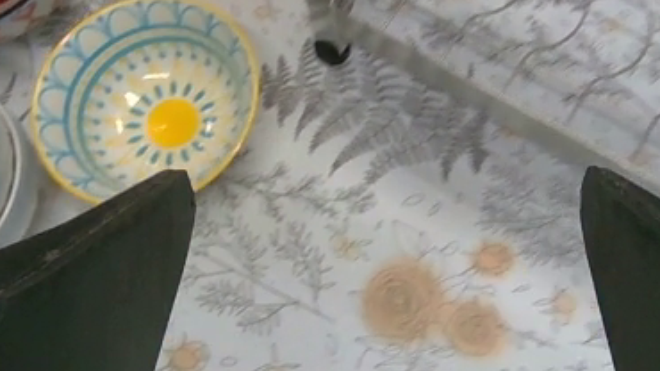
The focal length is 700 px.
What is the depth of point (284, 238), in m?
0.396
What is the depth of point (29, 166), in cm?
35.8
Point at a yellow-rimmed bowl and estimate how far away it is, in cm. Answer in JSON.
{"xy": [147, 90], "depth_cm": 42.0}
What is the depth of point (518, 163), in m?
0.412
